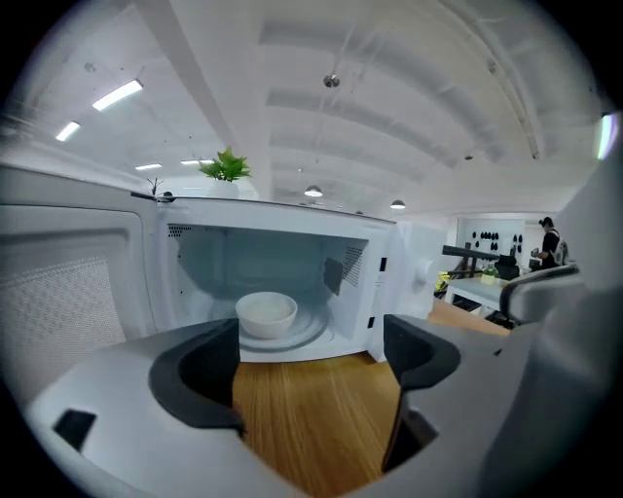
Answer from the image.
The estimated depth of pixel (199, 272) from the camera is 272 mm.
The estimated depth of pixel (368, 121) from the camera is 2344 mm.
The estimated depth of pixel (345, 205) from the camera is 5533 mm.
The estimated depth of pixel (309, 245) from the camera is 449 mm.
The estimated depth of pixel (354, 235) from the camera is 201 mm.
